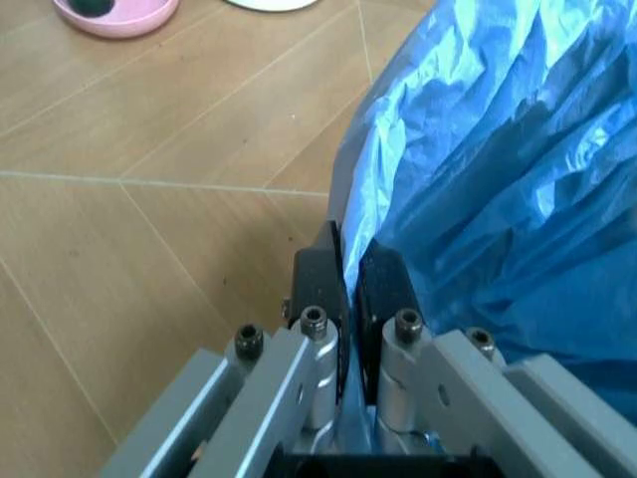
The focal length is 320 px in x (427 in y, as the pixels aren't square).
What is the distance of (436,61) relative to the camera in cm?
13.3

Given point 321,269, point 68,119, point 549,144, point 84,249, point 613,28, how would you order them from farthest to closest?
point 68,119
point 84,249
point 549,144
point 613,28
point 321,269

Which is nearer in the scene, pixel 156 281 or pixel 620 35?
pixel 620 35

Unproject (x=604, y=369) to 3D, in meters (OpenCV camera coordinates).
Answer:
(0.179, 0.060, 0.201)

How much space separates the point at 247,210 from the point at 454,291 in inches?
12.80

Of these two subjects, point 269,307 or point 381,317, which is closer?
point 381,317

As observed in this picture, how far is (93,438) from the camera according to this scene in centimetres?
34.4

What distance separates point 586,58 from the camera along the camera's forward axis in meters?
0.159

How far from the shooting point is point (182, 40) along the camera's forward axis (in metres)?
0.580

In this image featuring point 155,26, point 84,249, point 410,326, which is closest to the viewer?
point 410,326

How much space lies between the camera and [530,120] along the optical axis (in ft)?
0.580

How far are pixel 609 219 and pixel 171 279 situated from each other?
0.431m

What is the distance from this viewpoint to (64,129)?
472mm

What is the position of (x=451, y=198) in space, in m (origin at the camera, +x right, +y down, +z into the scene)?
(0.084, -0.020, 0.202)

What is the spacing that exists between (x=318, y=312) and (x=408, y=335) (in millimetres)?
25

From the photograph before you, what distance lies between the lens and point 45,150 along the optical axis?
45.4cm

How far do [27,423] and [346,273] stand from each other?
41.6 centimetres

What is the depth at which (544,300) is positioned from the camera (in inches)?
8.67

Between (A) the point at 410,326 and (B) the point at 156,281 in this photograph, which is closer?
(A) the point at 410,326

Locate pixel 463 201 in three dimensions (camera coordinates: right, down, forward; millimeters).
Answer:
(92, -18, 204)

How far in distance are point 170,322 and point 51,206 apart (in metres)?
0.206

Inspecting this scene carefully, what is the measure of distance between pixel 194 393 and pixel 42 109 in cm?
58.0

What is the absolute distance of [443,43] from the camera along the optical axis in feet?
0.431
